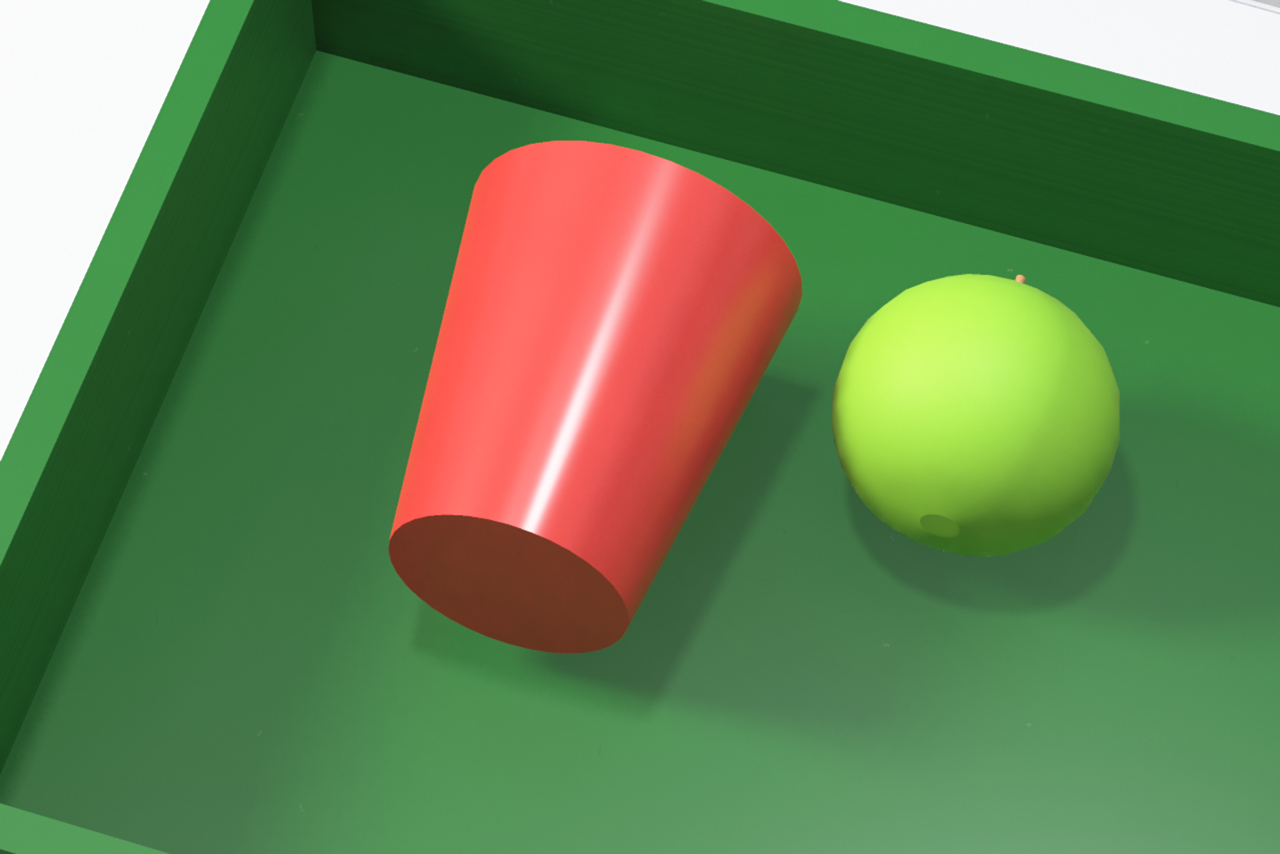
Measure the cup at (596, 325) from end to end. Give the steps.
Real size ≈ 13.0 cm
Endpoints: (451, 618), (677, 165)
Size in the image = √((677 − 451)² + (618 − 165)²) = 506 px
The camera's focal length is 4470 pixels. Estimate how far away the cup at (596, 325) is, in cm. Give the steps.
Distance = focal length × real size ÷ size in the image = 4470 × 13.0 ÷ 506 = 114.8 cm
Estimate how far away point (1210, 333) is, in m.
1.223
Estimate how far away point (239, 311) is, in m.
1.225
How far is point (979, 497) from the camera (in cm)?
113.6
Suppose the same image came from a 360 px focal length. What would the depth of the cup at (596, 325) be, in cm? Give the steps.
Distance = focal length × real size ÷ size in the image = 360 × 13.0 ÷ 506 = 9.2 cm
